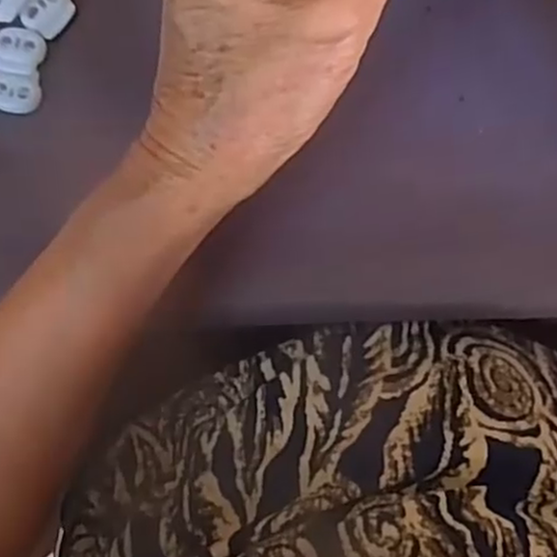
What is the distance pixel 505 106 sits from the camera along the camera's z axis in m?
0.297

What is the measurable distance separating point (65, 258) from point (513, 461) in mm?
174

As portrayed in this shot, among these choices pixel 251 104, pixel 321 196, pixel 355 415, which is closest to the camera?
pixel 251 104

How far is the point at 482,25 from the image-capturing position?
296mm

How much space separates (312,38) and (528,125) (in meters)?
0.130

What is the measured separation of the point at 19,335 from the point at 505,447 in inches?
7.03

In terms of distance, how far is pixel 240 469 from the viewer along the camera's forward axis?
0.279 meters

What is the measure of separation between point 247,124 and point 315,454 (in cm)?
12.6

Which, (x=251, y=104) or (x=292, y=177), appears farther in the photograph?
(x=292, y=177)

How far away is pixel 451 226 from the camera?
310mm

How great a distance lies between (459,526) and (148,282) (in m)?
0.130

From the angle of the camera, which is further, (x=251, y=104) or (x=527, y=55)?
(x=527, y=55)

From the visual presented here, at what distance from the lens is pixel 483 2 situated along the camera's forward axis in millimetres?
296

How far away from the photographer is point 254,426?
0.293 m

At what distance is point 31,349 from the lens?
0.239m

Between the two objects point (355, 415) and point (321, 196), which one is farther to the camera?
point (321, 196)

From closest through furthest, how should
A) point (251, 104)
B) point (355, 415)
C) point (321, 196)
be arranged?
point (251, 104)
point (355, 415)
point (321, 196)

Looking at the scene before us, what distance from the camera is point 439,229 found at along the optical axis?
12.24 inches

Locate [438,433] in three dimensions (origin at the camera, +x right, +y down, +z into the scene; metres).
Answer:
(0.061, 0.059, 0.270)

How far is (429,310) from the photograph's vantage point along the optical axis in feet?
1.035

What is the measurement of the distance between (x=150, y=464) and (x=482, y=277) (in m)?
0.167

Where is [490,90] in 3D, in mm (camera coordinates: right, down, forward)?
(84, -74, 297)

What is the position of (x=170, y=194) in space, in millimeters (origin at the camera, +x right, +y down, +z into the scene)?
(-34, -26, 222)
